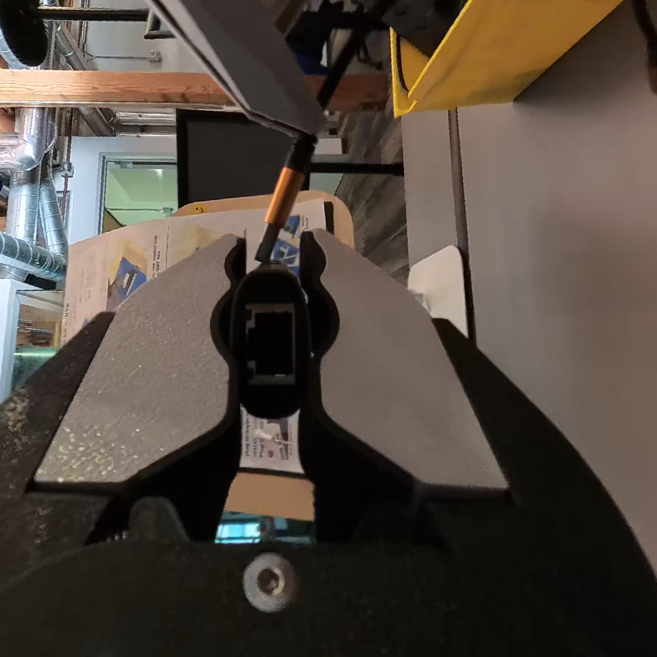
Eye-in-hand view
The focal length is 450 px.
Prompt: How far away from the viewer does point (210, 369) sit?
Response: 0.081 m

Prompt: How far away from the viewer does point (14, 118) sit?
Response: 3.142 m

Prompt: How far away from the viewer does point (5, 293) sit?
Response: 2.493 m

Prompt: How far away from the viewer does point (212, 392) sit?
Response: 0.077 m

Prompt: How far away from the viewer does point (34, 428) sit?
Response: 0.067 m

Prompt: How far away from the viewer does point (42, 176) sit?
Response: 3.242 m

